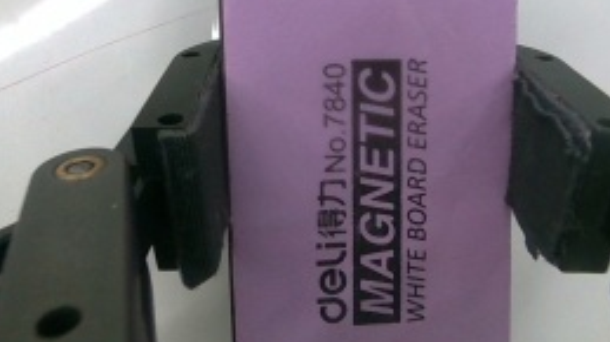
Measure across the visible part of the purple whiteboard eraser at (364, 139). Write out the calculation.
Actual size ≈ 5.6 cm
Edge pixels: (229, 139), (509, 139)
Apparent size = 509 − 229 = 280 px
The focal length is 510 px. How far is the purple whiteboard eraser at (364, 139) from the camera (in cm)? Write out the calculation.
Depth = focal length × actual size ÷ apparent size = 510 × 5.6 ÷ 280 = 10.2 cm
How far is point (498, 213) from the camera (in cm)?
10.5
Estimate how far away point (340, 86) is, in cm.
10.0
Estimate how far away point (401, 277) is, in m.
0.104
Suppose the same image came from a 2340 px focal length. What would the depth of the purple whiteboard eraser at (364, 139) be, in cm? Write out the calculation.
Depth = focal length × actual size ÷ apparent size = 2340 × 5.6 ÷ 280 = 46.8 cm
